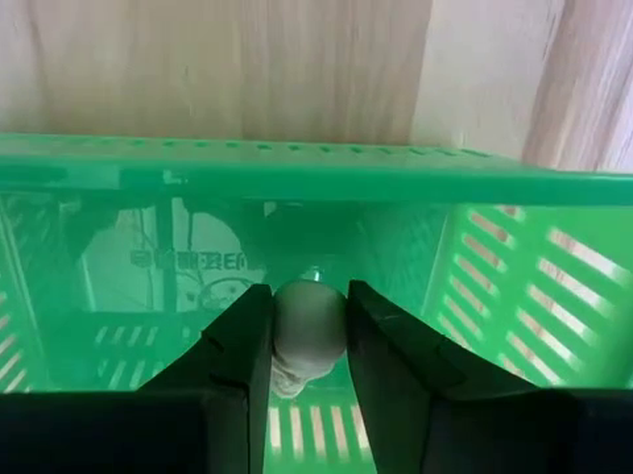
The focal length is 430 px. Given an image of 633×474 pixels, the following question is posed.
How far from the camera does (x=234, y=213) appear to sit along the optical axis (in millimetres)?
115

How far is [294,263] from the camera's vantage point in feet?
0.409

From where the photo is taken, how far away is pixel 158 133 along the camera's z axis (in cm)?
10.4

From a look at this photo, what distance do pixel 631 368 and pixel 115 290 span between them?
4.78 inches

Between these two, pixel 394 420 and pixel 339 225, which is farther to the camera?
pixel 339 225

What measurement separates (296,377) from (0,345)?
0.271 feet

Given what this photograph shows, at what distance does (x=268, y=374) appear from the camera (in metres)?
0.085

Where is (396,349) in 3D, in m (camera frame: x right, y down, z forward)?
(0.014, 0.019, 0.076)

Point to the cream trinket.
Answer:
(307, 331)

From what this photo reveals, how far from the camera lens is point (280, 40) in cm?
9.9

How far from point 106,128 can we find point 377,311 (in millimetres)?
78

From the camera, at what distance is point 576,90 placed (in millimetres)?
115

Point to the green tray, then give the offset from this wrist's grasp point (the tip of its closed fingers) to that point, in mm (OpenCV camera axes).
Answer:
(282,173), offset (-5, -26, -56)

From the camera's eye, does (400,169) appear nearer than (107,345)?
Yes

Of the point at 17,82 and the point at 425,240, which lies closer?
the point at 17,82

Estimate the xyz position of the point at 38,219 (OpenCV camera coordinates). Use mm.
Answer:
(-74, -5, 108)

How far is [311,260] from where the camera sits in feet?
0.410

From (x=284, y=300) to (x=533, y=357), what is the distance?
58mm

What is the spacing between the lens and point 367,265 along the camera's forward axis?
5.03 inches
